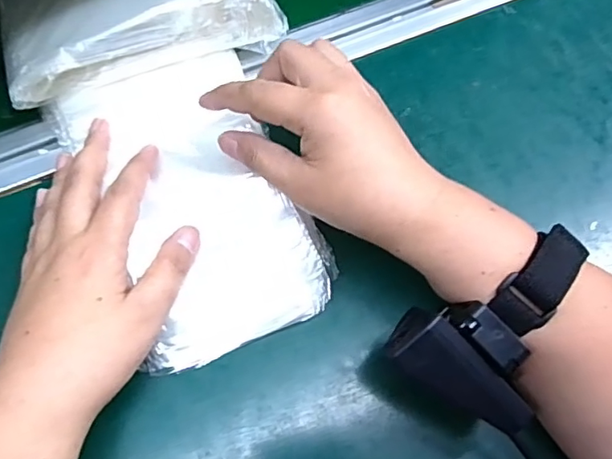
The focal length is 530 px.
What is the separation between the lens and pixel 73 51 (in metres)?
0.312

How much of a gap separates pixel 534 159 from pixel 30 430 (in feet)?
1.084

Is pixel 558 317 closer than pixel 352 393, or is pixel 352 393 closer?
pixel 558 317

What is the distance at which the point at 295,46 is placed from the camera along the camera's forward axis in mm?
288

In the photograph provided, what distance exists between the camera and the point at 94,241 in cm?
26.4

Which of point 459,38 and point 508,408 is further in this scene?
point 459,38

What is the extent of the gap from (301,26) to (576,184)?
224mm

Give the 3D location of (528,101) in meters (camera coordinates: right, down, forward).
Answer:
(0.159, -0.091, 0.379)

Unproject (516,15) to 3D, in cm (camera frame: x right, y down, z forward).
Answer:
(16.3, -16.6, 41.3)

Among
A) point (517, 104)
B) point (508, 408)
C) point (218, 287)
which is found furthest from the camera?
point (517, 104)

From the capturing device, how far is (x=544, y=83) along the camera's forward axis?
38.5cm

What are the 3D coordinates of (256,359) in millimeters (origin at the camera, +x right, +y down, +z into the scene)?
(-27, 72, 297)

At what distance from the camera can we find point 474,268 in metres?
0.260

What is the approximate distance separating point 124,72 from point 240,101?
11.2 centimetres

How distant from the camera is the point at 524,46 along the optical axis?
401 millimetres

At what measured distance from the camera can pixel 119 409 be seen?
0.923 ft

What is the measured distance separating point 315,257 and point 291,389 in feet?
0.243

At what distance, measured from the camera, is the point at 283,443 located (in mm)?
283

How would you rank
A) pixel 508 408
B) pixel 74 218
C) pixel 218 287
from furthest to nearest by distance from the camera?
pixel 218 287
pixel 74 218
pixel 508 408

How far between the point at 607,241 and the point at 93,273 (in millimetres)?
307

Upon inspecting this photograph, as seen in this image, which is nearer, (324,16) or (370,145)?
(370,145)

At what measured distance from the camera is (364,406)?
291 millimetres

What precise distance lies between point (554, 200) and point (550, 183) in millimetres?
13
